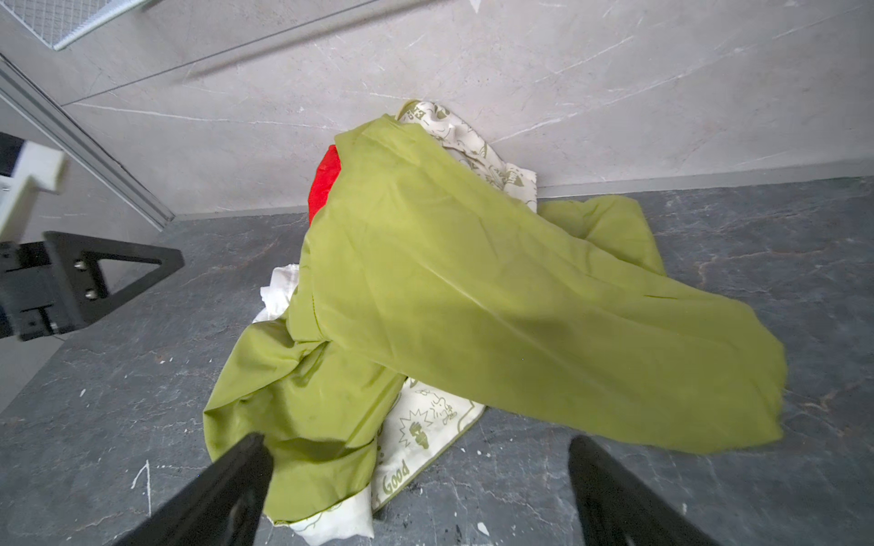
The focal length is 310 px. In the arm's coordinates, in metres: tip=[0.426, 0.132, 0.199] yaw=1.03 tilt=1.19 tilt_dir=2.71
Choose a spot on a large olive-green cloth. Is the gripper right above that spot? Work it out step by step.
Large olive-green cloth: pixel (529, 311)
Where the gripper would land: (479, 509)
Gap right in the picture ~ 0.058 m
Gap up in the picture ~ 0.100 m
Picture right, in the arm's axes = (cos(yaw), sin(yaw)) = (cos(1.03), sin(1.03)) = (0.515, 0.857)
Picture up, in the arm's axes = (-sin(yaw), cos(yaw)) = (-0.857, 0.515)
Move = gap right * picture right + gap up * picture up = 0.058 * (0.515, 0.857) + 0.100 * (-0.857, 0.515) = (-0.056, 0.101) m
New position = tip + move = (0.426, 0.132) + (-0.056, 0.101) = (0.370, 0.233) m
Length of the move = sqrt((-0.056)**2 + 0.101**2) = 0.115 m
Lined up (within 0.02 m)? 0.115 >= 0.02, so no
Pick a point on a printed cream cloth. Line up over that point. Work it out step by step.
Printed cream cloth: pixel (441, 123)
Where the gripper would land: (479, 509)
Gap right in the picture ~ 0.013 m (measured parallel to the ground, though from here the point appears left of the landing spot)
Gap up in the picture ~ 0.328 m
Picture right, in the arm's axes = (cos(yaw), sin(yaw)) = (cos(1.03), sin(1.03)) = (0.515, 0.857)
Picture up, in the arm's axes = (-sin(yaw), cos(yaw)) = (-0.857, 0.515)
Move = gap right * picture right + gap up * picture up = 0.013 * (0.515, 0.857) + 0.328 * (-0.857, 0.515) = (-0.274, 0.180) m
New position = tip + move = (0.426, 0.132) + (-0.274, 0.180) = (0.152, 0.312) m
Length of the move = sqrt((-0.274)**2 + 0.180**2) = 0.328 m
Lined up already (within 0.02 m)? 0.328 >= 0.02, so no
